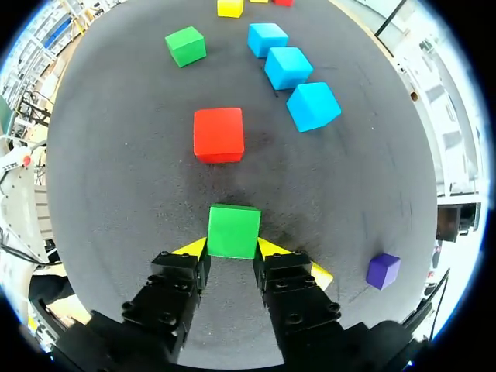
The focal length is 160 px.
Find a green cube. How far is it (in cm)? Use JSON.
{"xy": [233, 224], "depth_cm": 8.4}
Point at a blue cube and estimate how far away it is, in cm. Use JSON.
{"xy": [312, 105], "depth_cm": 9.6}
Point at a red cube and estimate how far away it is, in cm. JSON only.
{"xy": [218, 131], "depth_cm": 9.1}
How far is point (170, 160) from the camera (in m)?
0.119
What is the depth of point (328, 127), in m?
0.123
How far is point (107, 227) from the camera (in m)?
0.114
